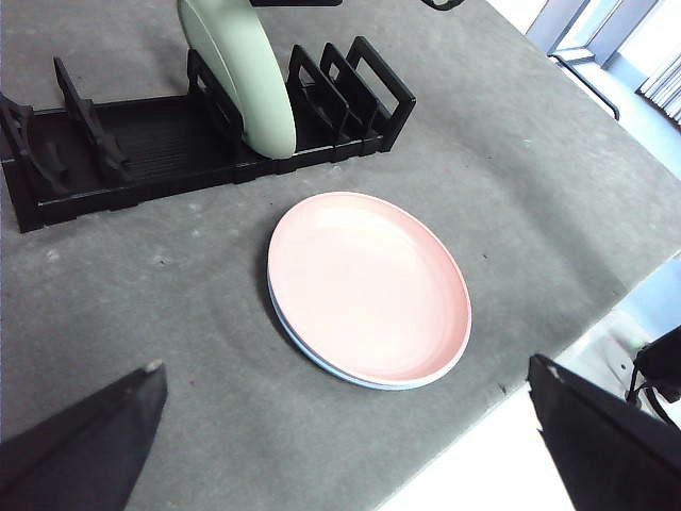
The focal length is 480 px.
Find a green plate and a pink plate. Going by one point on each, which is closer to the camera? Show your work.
Green plate: pixel (239, 75), depth ≈ 37.8 cm
Pink plate: pixel (367, 282), depth ≈ 46.8 cm
Compare the depths: 37.8 < 46.8
Closer to the camera: green plate
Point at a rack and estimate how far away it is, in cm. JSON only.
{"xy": [138, 149], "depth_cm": 46.6}
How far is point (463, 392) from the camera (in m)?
0.44
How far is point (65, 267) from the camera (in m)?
0.38
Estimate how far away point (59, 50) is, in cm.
51.5
